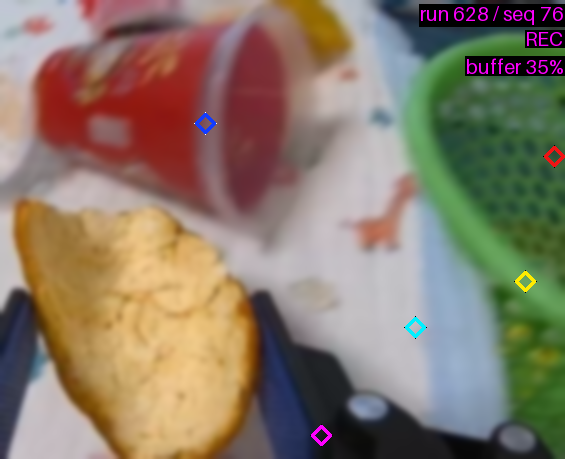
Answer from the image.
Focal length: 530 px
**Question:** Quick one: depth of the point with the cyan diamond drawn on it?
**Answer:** Approximately 19.3cm

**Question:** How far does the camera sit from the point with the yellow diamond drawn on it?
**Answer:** Approximately 19.4cm

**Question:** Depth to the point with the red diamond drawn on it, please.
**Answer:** Approximately 39.4cm

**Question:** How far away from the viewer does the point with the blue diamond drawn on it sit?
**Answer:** Approximately 17.5cm

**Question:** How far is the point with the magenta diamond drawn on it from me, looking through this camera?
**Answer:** Approximately 8.2cm

